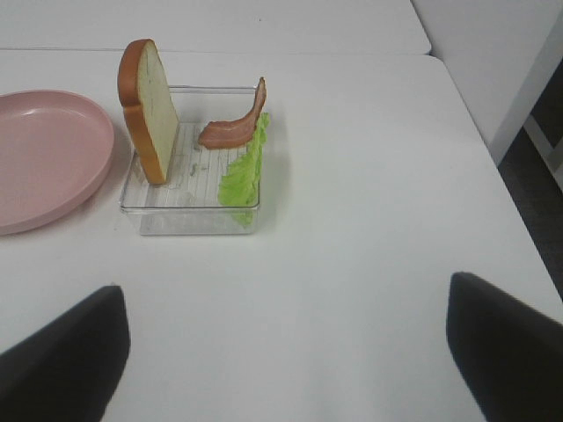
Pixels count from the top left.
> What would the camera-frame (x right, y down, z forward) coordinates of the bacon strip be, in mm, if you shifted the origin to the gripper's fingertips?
(-59, -106, 413)
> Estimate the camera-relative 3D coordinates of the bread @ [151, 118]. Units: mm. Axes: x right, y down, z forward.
(-129, -77, 438)
